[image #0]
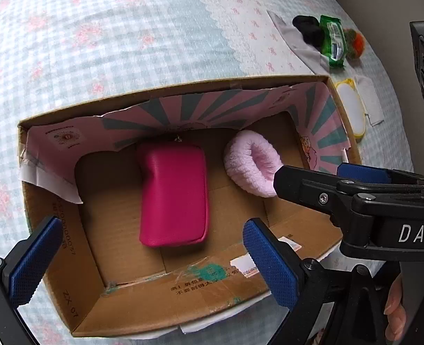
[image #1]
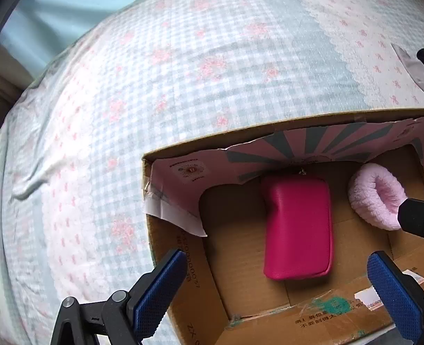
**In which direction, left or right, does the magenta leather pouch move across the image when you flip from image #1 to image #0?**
left

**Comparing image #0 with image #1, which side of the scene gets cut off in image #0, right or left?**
left

